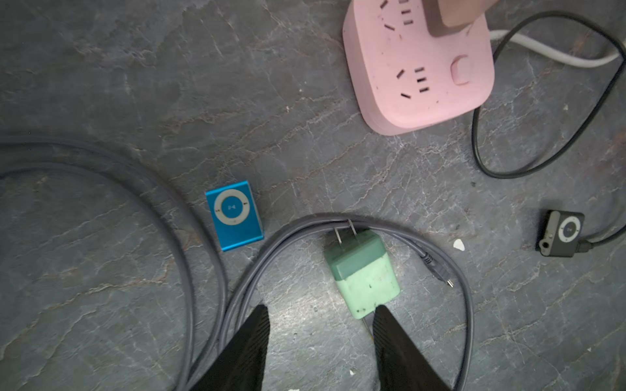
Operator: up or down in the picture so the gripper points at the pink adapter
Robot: Up.
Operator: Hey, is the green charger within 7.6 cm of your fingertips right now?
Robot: Yes.
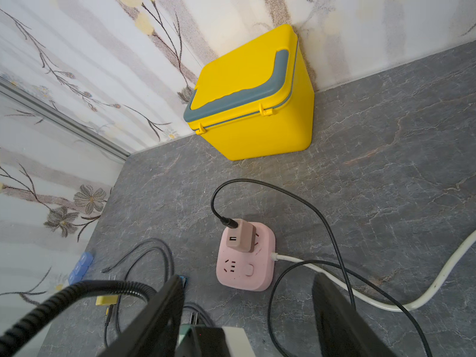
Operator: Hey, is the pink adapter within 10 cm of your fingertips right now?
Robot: No.
